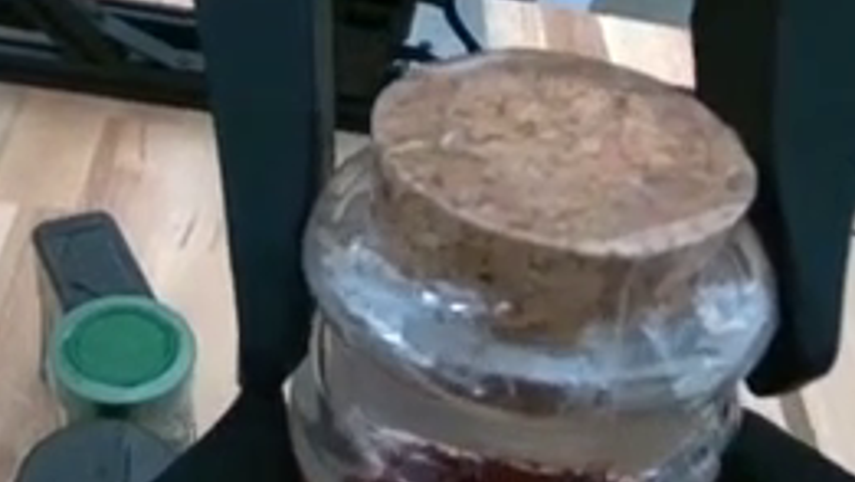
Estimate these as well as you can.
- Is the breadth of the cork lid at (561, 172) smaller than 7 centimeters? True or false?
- true
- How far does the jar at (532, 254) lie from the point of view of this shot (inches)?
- 2.9 inches
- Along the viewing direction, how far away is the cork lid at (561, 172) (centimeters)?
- 8.2 centimeters
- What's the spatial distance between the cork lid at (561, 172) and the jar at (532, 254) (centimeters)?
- 1.0 centimeters
